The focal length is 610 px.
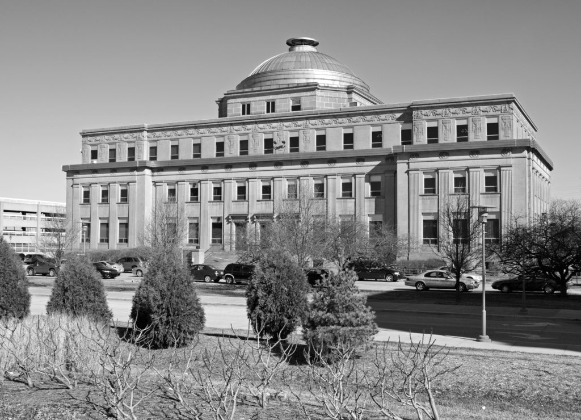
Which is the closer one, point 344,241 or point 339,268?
point 339,268

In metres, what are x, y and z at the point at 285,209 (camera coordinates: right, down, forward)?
(-0.44, -0.03, 55.56)

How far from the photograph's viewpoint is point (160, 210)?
66.8m

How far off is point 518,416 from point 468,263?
105 ft

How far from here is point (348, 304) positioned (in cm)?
1383

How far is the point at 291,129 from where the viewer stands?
6856cm

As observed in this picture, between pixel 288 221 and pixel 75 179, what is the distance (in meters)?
43.8

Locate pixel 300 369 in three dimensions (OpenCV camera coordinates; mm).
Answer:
(213, 3413, 13023)

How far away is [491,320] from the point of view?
2494 centimetres

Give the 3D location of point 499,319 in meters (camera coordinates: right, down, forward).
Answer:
(8.77, 4.59, 25.53)

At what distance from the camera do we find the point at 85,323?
14.8 m

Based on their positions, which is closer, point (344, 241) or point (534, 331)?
point (534, 331)

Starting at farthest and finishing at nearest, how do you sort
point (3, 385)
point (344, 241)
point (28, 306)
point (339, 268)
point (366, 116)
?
point (366, 116)
point (344, 241)
point (28, 306)
point (339, 268)
point (3, 385)

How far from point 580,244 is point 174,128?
5226cm

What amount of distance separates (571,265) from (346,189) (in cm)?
3182

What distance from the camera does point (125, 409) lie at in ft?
30.0

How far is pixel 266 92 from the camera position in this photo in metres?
72.7

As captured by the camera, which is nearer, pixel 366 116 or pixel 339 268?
pixel 339 268

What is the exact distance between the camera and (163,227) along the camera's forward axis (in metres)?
61.8

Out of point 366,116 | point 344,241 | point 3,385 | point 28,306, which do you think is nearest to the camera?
point 3,385

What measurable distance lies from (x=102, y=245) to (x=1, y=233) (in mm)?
57976

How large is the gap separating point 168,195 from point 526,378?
2509 inches

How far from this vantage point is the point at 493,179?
58688 millimetres
